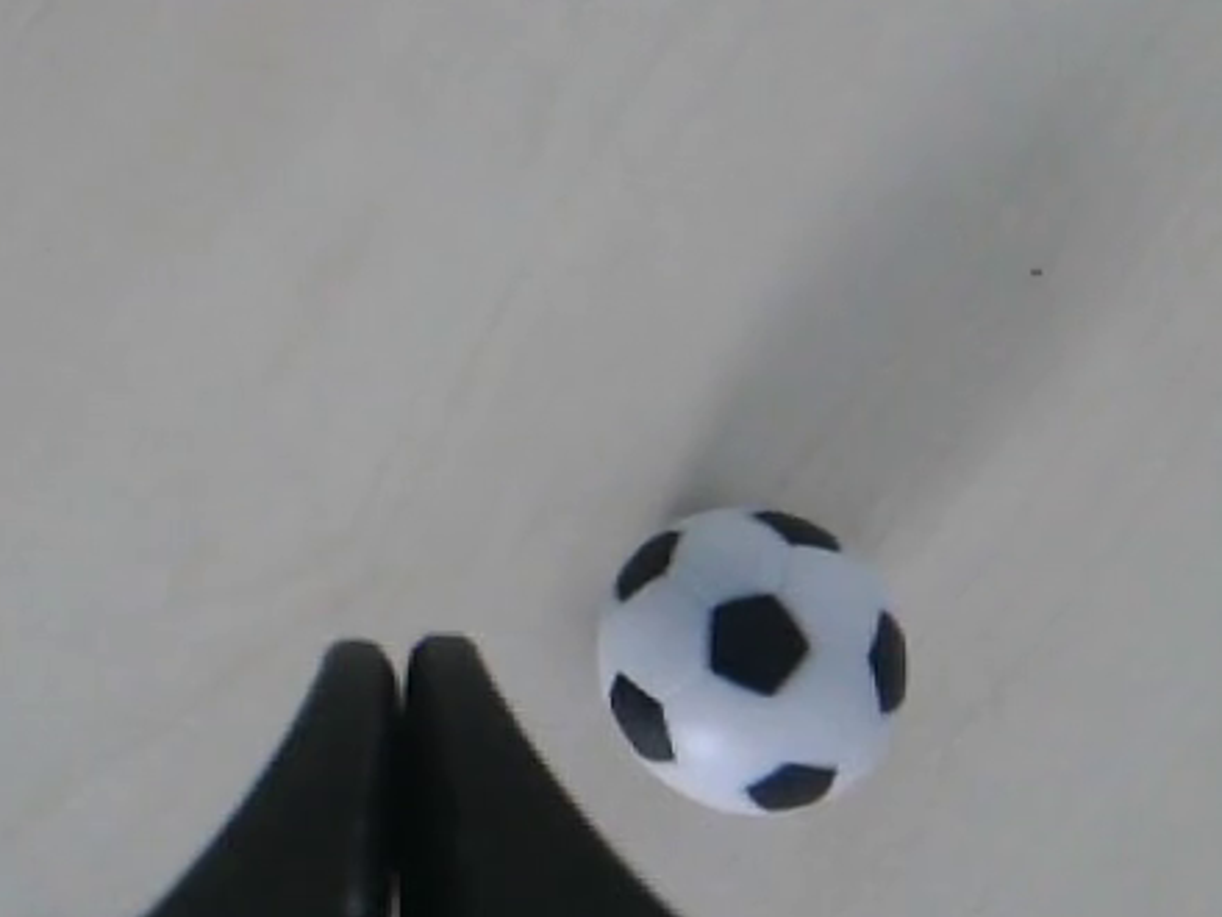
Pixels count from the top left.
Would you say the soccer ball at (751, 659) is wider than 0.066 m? no
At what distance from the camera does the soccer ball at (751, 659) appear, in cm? roughly 14.9 cm
